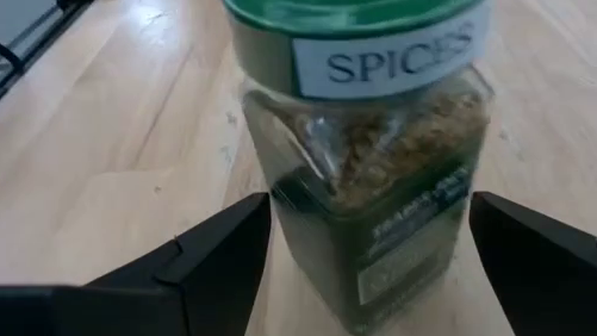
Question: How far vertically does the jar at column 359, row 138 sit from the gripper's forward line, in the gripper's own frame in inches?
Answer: 1.3 inches up

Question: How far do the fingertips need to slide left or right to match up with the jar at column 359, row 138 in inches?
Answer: 0.2 inches to the left

